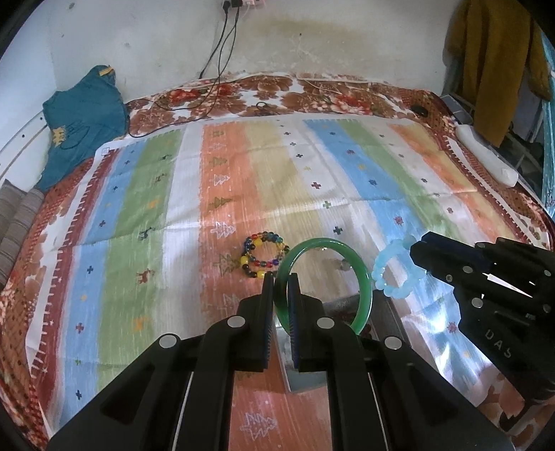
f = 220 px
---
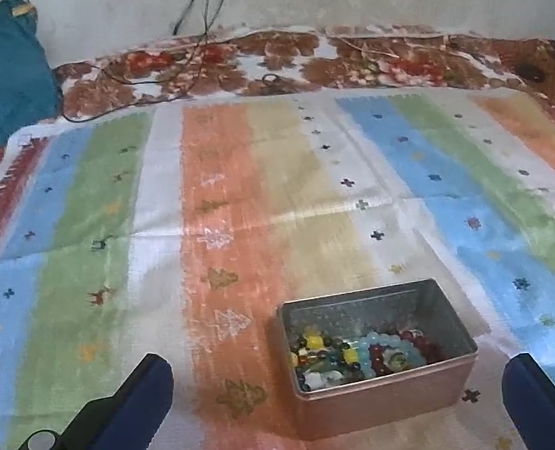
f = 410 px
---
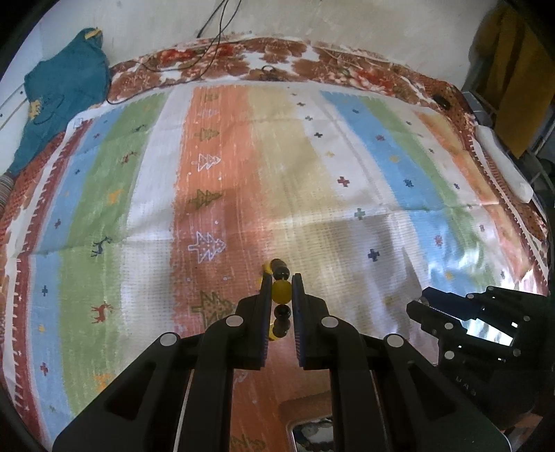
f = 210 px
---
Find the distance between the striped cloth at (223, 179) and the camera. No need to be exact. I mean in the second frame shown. ~0.59 m
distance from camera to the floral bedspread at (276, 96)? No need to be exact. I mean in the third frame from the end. ~0.74 m
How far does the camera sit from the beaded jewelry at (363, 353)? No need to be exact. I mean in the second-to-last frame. ~0.34 m
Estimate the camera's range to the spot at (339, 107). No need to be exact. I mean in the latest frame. ~0.43 m
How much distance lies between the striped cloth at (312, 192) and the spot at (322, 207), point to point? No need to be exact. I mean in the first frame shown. ~0.04 m
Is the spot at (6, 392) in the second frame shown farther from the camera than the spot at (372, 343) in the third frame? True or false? true
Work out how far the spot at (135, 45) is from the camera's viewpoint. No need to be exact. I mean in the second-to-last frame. ~1.03 m
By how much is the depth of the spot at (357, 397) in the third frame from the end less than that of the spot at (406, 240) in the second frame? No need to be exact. 0.43 m
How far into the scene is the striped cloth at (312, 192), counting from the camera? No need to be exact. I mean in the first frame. ~0.42 m
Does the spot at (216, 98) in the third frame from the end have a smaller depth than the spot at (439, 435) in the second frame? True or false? false
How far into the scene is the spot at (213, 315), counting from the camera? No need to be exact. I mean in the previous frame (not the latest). ~0.39 m
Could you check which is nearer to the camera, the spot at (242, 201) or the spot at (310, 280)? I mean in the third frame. the spot at (310, 280)
